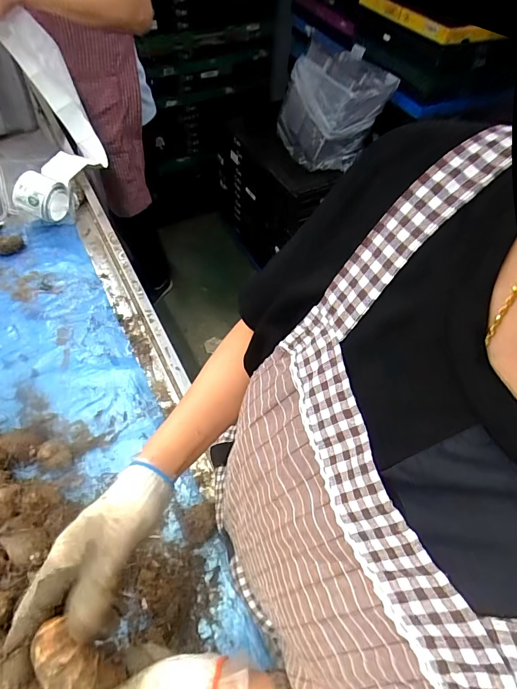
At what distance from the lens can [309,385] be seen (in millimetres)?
268

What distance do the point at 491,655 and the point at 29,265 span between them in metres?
0.865

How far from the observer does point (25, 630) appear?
0.284 meters

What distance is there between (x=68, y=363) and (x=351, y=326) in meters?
0.568

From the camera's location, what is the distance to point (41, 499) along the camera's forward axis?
1.661ft

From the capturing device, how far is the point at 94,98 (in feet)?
3.011

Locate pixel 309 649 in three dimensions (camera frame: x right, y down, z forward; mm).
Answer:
(34, 202, 258)

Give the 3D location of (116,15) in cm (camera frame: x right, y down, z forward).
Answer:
(-29.1, -67.2, 79.7)

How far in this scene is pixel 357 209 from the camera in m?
0.249

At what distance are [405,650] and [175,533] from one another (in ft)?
1.276

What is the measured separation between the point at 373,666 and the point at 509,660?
81 mm

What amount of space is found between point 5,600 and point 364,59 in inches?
59.40

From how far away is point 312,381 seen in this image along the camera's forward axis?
0.872 feet

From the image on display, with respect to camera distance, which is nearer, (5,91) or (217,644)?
(217,644)

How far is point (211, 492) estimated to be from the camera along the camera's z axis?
1.844 feet

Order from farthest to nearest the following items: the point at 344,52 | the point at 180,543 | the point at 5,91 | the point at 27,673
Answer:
the point at 344,52
the point at 5,91
the point at 180,543
the point at 27,673

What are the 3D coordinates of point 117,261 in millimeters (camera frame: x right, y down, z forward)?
(-280, -166, 777)

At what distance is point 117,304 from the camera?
29.01 inches

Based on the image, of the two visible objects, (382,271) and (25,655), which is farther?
(25,655)

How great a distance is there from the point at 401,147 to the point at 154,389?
519 mm

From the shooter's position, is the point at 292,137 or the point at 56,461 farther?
the point at 292,137

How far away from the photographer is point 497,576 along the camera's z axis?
0.567ft

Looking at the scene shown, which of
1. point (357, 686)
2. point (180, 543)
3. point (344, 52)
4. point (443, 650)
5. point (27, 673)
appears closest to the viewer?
point (443, 650)
